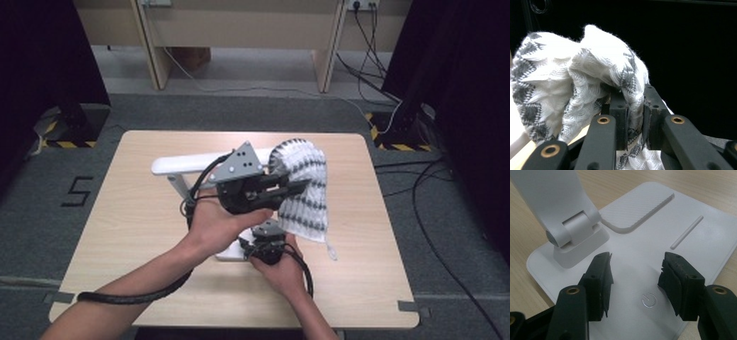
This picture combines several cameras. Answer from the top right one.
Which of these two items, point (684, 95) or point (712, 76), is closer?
point (712, 76)

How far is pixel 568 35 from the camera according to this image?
1.238 metres

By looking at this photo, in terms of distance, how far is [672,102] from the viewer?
1145mm

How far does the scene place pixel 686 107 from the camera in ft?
3.668

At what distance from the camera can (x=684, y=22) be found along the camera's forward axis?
910 mm

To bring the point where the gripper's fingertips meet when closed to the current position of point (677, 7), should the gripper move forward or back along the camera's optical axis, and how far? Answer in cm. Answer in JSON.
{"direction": "forward", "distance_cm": 77.8}

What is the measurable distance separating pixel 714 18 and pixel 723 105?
0.552m

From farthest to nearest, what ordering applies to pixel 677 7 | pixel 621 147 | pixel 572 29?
pixel 572 29 → pixel 677 7 → pixel 621 147

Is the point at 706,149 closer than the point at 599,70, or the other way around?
the point at 706,149

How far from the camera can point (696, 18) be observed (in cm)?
88.1

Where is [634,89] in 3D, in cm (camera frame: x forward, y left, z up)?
(8.5, -0.6, -0.3)

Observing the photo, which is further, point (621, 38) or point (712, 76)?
point (621, 38)

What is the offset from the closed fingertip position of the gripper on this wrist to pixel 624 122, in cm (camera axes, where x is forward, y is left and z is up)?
(-3.6, 0.6, -1.1)

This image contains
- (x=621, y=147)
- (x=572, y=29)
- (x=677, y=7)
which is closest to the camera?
(x=621, y=147)

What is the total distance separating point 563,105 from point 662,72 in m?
1.034

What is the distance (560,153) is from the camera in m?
0.054

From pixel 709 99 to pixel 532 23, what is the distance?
1.465m

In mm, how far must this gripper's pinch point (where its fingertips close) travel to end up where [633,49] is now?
1009

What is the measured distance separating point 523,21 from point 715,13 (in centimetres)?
139.6

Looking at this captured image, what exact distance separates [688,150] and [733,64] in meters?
1.068

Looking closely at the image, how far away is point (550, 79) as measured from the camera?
8.6cm

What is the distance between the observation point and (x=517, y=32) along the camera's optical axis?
4.086 ft

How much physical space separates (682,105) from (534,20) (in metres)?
1.346

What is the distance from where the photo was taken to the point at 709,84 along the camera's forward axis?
99.9 centimetres

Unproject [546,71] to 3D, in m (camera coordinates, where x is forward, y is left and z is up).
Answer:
(0.087, 0.044, 0.007)

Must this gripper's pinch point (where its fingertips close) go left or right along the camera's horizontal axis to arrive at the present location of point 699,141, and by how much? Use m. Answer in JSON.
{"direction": "right", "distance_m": 0.022}

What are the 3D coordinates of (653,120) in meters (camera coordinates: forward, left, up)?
(0.079, -0.015, -0.018)
